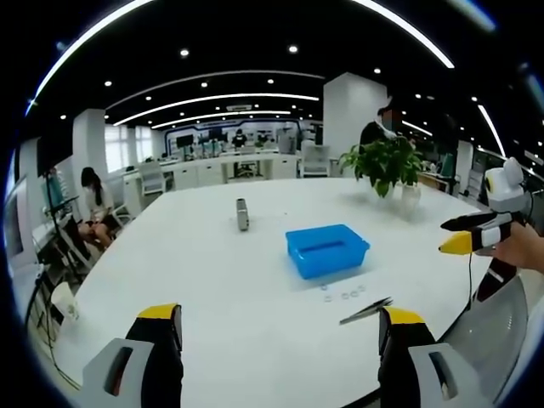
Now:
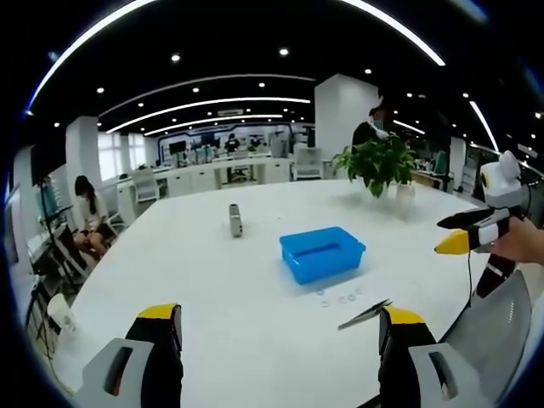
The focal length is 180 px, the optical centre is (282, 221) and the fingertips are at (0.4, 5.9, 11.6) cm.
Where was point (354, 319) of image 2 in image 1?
[356, 314]
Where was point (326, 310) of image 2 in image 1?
[329, 305]
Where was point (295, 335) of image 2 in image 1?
[298, 328]
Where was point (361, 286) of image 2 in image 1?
[364, 284]
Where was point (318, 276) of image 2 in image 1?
[322, 272]
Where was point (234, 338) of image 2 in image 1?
[237, 331]
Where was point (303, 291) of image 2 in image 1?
[308, 285]
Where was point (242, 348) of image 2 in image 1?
[245, 340]
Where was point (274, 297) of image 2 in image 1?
[277, 293]
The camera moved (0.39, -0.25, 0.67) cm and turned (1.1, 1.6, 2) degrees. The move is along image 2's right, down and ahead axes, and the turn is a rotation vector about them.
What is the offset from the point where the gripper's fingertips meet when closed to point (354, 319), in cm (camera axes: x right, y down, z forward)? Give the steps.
Same point in image 1: (356, 314)
Lens distortion: too large to triangulate
Depth ≈ 25.4 cm
Right of the camera ≈ 12.2 cm
Down from the camera ≈ 16.5 cm
From the fingertips = (right, down, depth) − fingertips = (12.2, 16.5, 25.4) − (0.4, 5.9, 11.6) = (11.8, 10.6, 13.8) cm
Between the fingers? no
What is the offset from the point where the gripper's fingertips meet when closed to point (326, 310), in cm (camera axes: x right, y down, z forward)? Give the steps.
Same point in image 1: (329, 305)
Lens distortion: too large to triangulate
Depth ≈ 27.8 cm
Right of the camera ≈ 7.7 cm
Down from the camera ≈ 15.4 cm
From the fingertips = (right, down, depth) − fingertips = (7.7, 15.4, 27.8) − (0.4, 5.9, 11.6) = (7.3, 9.5, 16.2) cm
Between the fingers? no
